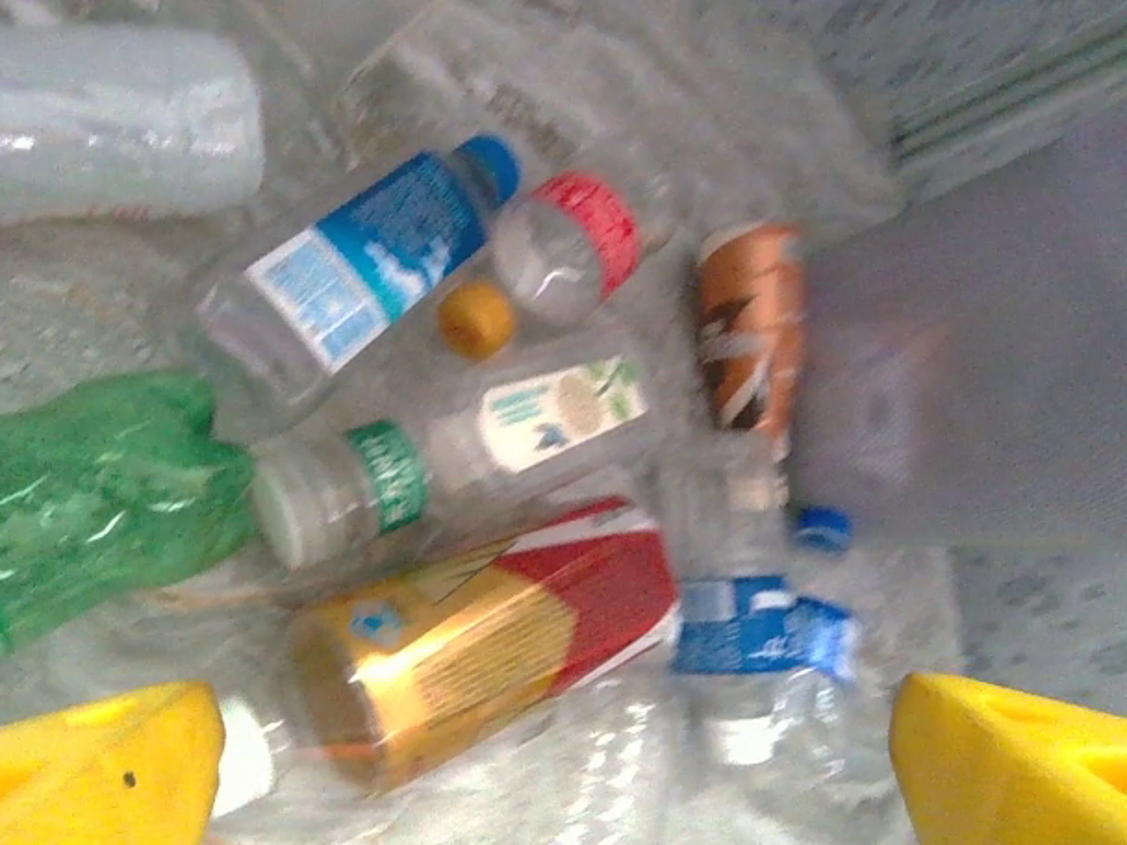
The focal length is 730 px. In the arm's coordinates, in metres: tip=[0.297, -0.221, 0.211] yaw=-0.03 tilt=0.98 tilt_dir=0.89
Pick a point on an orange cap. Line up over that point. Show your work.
Orange cap: pixel (479, 319)
Going straight down, the gripper lands at: (151, 678)
Error right in the picture ≈ 0.088 m
Error up in the picture ≈ 0.135 m
Picture right, in the arm's axes = (cos(yaw), sin(yaw)) = (cos(-0.03), sin(-0.03)) = (1.000, -0.030)
Picture up, in the arm's axes = (-sin(yaw), cos(yaw)) = (0.030, 1.000)
Move = error right · picture right + error up · picture up = 0.088 · (1.000, -0.030) + 0.135 · (0.030, 1.000) = (0.092, 0.132) m
New position = tip + move = (0.297, -0.221) + (0.092, 0.132) = (0.389, -0.089) m
Distance to move = √(0.092² + 0.132²) = 0.161 m
Lined up to begin with (within 0.02 m)? 0.161 ≥ 0.02, so no
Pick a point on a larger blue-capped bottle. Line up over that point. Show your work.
Larger blue-capped bottle: pixel (358, 269)
Going straight down, the gripper lands at: (151, 678)
Error right in the picture ≈ 0.030 m
Error up in the picture ≈ 0.130 m
Picture right, in the arm's axes = (cos(yaw), sin(yaw)) = (cos(-0.03), sin(-0.03)) = (1.000, -0.030)
Picture up, in the arm's axes = (-sin(yaw), cos(yaw)) = (0.030, 1.000)
Move = error right · picture right + error up · picture up = 0.030 · (1.000, -0.030) + 0.130 · (0.030, 1.000) = (0.034, 0.129) m
New position = tip + move = (0.297, -0.221) + (0.034, 0.129) = (0.331, -0.092) m
Distance to move = √(0.034² + 0.129²) = 0.133 m
Lined up to begin with (within 0.02 m)? 0.133 ≥ 0.02, so no
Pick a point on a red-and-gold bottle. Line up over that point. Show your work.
Red-and-gold bottle: pixel (497, 640)
Going straight down, the gripper lands at: (151, 678)
Error right in the picture ≈ 0.086 m
Error up in the picture ≈ 0.013 m
Picture right, in the arm's axes = (cos(yaw), sin(yaw)) = (cos(-0.03), sin(-0.03)) = (1.000, -0.030)
Picture up, in the arm's axes = (-sin(yaw), cos(yaw)) = (0.030, 1.000)
Move = error right · picture right + error up · picture up = 0.086 · (1.000, -0.030) + 0.013 · (0.030, 1.000) = (0.086, 0.010) m
New position = tip + move = (0.297, -0.221) + (0.086, 0.010) = (0.383, -0.211) m
Distance to move = √(0.086² + 0.010²) = 0.087 m
Lined up to begin with (within 0.02 m)? 0.087 ≥ 0.02, so no
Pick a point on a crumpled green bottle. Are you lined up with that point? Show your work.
Crumpled green bottle: pixel (71, 501)
Going straight down, the gripper lands at: (151, 678)
Error right in the picture ≈ -0.038 m
Error up in the picture ≈ 0.044 m
Picture right, in the arm's axes = (cos(yaw), sin(yaw)) = (cos(-0.03), sin(-0.03)) = (1.000, -0.030)
Picture up, in the arm's axes = (-sin(yaw), cos(yaw)) = (0.030, 1.000)
Move = error right · picture right + error up · picture up = -0.038 · (1.000, -0.030) + 0.044 · (0.030, 1.000) = (-0.037, 0.045) m
New position = tip + move = (0.297, -0.221) + (-0.037, 0.045) = (0.260, -0.176) m
Distance to move = √((-0.037)² + 0.045²) = 0.058 m
Lined up (within 0.02 m)? 0.058 ≥ 0.02, so no
